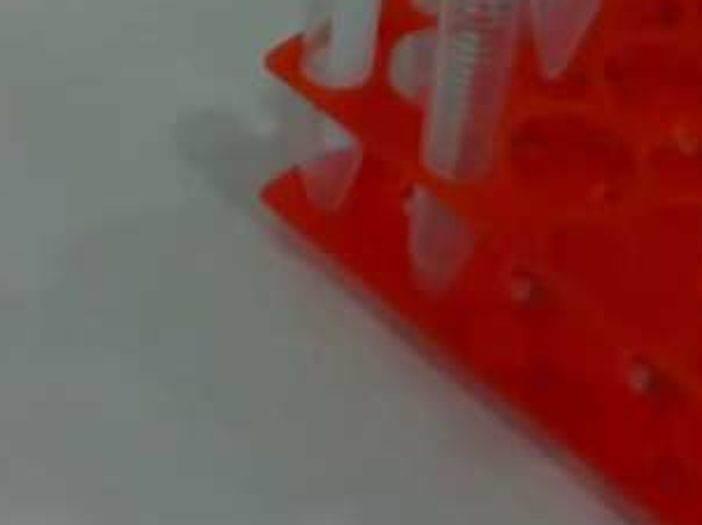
From the viewpoint of this photo, the spot at pixel (428, 19) is 325 millimeters away.
The range from the camera to the spot at pixel (335, 191) is 339 millimeters.
The segment joining the spot at pixel (29, 479) and the spot at pixel (454, 128) has a length of 115 millimeters.
Measured from the camera, the closer of the spot at pixel (29, 479) and the spot at pixel (68, 70) is the spot at pixel (29, 479).
Between the spot at pixel (454, 128) and the spot at pixel (194, 187), the one closer to the camera is the spot at pixel (454, 128).
From the spot at pixel (428, 19) to the spot at pixel (635, 398) it is 99 millimeters.
The straight-line distance between the spot at pixel (335, 191) and the spot at pixel (194, 187) is 40 millimeters.
